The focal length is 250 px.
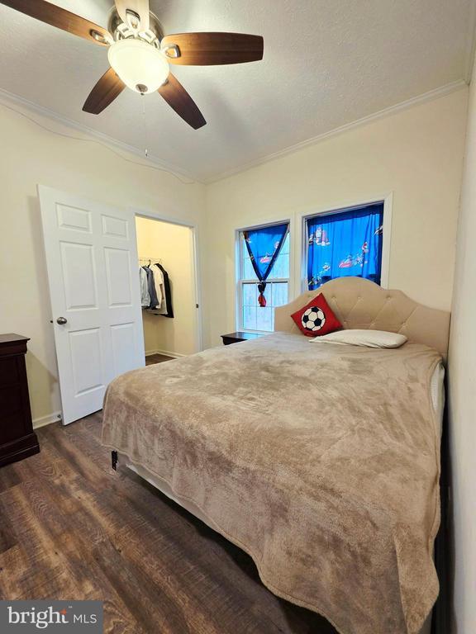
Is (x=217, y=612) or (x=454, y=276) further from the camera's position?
(x=454, y=276)

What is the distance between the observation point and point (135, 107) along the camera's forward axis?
222 cm

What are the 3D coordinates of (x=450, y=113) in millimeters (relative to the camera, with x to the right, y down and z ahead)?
(1757, -1682, 2092)

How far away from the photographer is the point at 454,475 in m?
1.03

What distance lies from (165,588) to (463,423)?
1.34 m

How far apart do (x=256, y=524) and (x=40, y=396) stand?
97.7 inches

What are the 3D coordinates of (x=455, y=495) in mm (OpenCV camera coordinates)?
(818, 672, 952)

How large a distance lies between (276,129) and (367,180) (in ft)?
3.45

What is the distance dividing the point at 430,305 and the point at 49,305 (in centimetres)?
354

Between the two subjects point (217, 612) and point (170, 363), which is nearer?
point (217, 612)

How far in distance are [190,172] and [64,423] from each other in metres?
3.35

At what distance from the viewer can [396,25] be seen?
1.55 m

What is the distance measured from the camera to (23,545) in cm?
125

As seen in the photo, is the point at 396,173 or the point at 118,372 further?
the point at 118,372

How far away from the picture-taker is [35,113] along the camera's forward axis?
7.33ft

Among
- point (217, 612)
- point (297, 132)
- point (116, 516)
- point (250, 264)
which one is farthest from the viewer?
point (250, 264)

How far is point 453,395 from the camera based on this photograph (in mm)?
1365

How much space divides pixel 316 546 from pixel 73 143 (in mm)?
3481

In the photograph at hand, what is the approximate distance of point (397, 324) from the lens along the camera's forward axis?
8.00ft

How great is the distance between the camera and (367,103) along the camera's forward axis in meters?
2.23

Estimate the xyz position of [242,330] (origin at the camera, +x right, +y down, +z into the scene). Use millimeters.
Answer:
(68, 205, 3809)

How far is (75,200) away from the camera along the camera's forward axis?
2.40 m

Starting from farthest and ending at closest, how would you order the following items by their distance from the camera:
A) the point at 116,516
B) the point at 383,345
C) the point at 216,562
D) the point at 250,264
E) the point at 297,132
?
1. the point at 250,264
2. the point at 297,132
3. the point at 383,345
4. the point at 116,516
5. the point at 216,562
